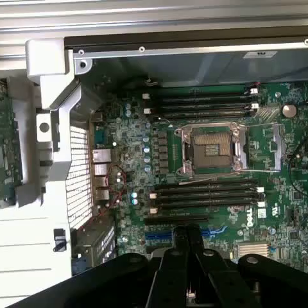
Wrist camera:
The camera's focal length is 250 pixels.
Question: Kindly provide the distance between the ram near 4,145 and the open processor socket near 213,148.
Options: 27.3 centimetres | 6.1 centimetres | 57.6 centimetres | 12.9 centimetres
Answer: 27.3 centimetres

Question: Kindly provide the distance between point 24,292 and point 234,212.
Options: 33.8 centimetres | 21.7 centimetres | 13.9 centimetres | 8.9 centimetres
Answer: 33.8 centimetres

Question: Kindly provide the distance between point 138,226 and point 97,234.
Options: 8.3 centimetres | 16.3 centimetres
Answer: 8.3 centimetres

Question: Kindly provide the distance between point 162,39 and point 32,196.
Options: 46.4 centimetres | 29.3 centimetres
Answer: 29.3 centimetres

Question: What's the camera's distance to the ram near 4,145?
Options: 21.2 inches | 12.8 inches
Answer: 12.8 inches

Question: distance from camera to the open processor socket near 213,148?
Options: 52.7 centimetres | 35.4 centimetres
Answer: 35.4 centimetres

